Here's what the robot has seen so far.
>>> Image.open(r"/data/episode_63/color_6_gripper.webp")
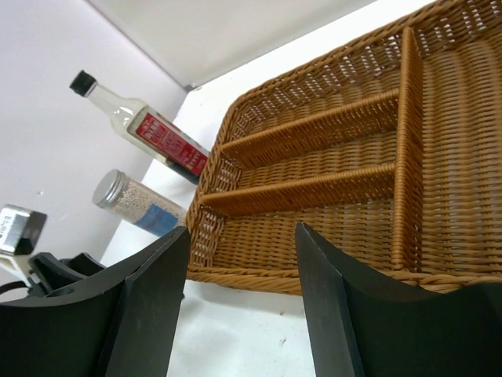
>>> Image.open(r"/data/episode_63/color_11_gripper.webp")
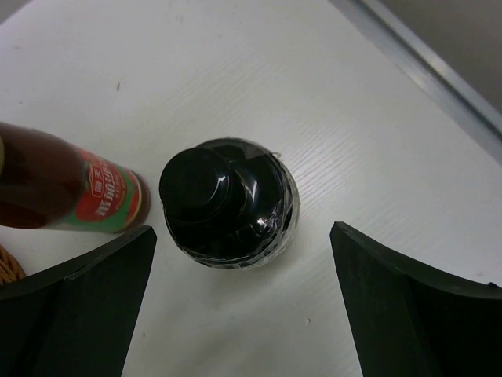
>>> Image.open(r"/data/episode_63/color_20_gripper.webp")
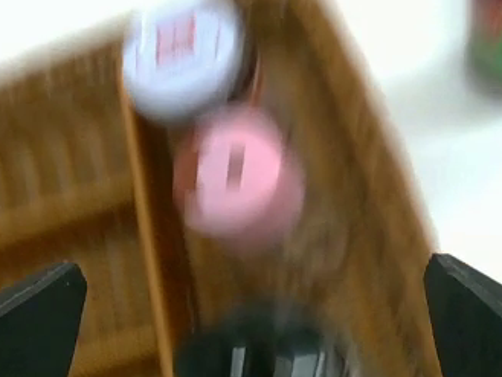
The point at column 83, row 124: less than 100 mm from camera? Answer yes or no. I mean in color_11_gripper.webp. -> No.
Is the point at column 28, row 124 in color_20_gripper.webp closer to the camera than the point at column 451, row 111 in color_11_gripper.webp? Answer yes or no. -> No.
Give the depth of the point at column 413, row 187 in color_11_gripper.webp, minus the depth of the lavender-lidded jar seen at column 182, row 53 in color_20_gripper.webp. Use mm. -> -62 mm.
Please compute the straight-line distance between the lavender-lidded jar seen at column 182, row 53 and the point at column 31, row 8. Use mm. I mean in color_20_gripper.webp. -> 256 mm.
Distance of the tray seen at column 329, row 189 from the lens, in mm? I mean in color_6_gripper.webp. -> 300 mm.
